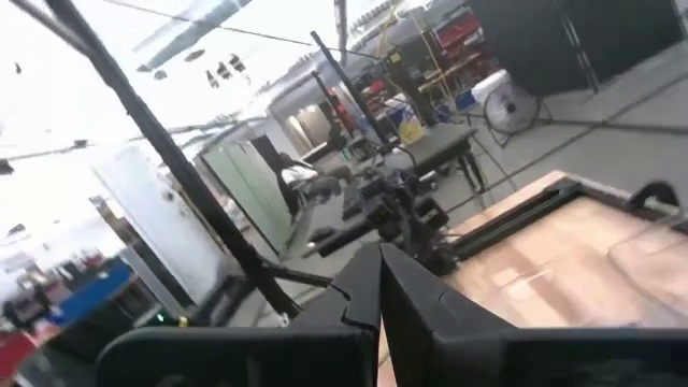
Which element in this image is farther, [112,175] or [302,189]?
[302,189]

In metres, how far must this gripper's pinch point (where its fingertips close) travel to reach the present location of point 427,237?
0.551

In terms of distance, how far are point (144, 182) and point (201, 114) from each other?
1045mm

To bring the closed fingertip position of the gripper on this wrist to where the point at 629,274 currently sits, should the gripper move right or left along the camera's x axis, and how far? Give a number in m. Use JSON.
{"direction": "right", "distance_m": 0.422}

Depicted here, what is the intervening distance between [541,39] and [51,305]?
17.974ft

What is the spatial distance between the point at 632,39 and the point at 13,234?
6.020 metres

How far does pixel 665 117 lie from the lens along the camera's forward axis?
7.745 feet

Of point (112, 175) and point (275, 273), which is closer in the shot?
point (275, 273)

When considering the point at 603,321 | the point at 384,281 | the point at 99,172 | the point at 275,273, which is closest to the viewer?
the point at 384,281

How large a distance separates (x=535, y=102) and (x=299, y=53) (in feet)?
8.874

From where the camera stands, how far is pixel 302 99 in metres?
4.680

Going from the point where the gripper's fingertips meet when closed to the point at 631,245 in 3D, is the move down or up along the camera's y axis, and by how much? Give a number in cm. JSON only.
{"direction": "down", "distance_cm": 6.4}

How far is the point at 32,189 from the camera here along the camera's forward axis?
3365 millimetres

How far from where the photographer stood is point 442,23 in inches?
159.73

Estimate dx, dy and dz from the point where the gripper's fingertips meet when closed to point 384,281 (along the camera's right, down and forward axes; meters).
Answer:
(-0.001, 0.003, -0.022)

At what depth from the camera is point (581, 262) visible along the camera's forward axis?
0.598 meters

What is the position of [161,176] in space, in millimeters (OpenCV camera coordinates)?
(-2204, -225, 4174)

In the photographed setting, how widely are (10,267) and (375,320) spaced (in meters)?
4.324

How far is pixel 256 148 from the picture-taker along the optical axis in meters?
4.996

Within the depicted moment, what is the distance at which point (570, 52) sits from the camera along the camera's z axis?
3.472 meters

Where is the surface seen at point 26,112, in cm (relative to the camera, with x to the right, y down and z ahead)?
(-283.5, -74.0, 307.1)

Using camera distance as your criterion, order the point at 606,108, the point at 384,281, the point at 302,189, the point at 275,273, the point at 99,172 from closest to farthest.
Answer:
the point at 384,281, the point at 275,273, the point at 606,108, the point at 99,172, the point at 302,189

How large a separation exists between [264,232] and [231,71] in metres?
2.032

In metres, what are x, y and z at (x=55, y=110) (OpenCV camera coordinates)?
(-2.732, -0.805, 3.254)

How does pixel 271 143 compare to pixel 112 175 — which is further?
pixel 271 143

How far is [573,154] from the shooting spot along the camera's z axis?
2644mm

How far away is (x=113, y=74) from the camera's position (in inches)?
27.41
